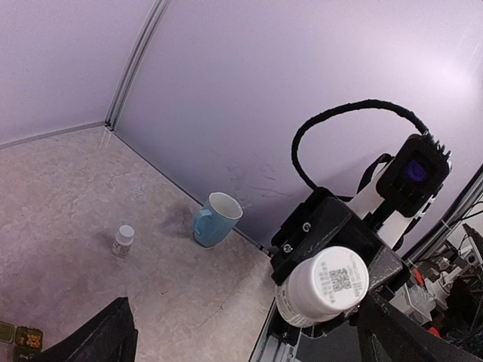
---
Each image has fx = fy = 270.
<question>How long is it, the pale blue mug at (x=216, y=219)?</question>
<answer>13.1 centimeters.</answer>
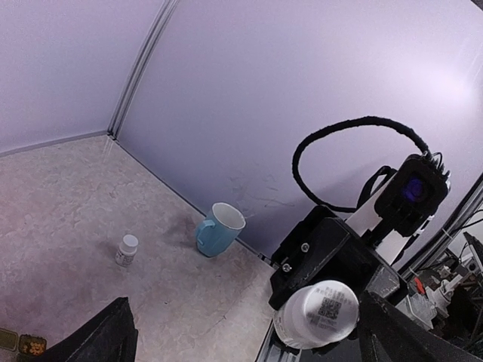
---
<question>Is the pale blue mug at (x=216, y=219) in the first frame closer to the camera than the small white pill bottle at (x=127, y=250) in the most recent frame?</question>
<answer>No.</answer>
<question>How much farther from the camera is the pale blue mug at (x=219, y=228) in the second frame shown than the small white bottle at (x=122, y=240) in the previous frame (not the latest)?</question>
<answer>11.1 centimeters.</answer>
